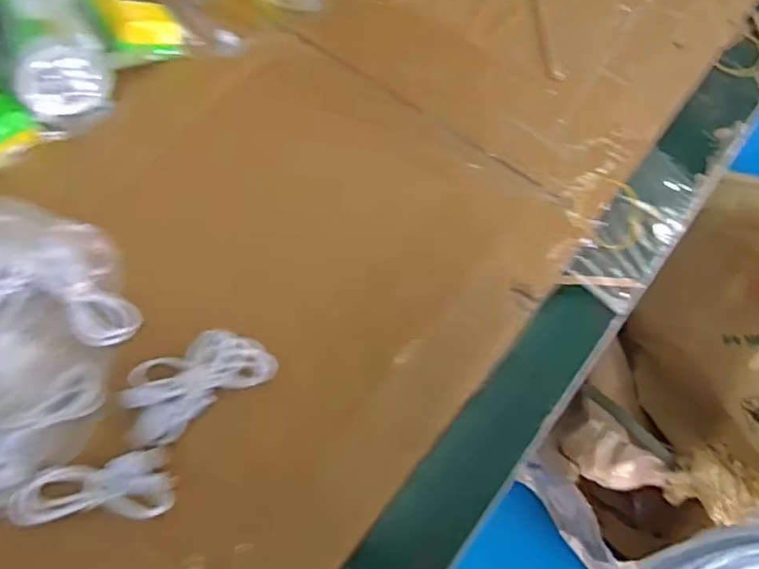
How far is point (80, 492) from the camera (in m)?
0.312
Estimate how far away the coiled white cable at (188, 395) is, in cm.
33.4
